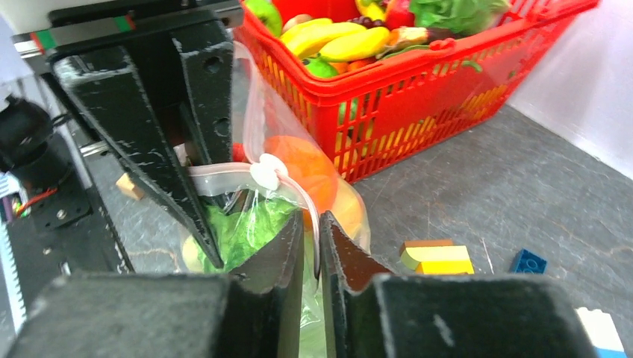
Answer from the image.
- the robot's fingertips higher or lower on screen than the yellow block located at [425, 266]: higher
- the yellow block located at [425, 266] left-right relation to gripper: right
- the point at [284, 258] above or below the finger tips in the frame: below
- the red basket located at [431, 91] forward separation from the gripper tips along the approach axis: 24.5 cm
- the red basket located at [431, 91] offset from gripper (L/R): right: 14.2 cm
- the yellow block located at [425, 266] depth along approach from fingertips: 8.9 cm
